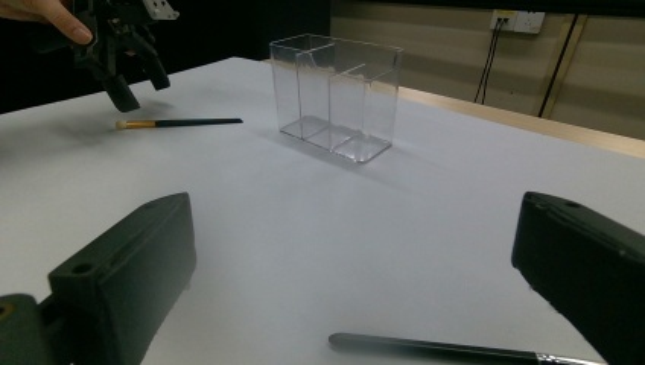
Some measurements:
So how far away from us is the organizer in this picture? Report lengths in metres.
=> 0.309 m
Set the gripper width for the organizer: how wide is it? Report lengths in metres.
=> 0.133 m
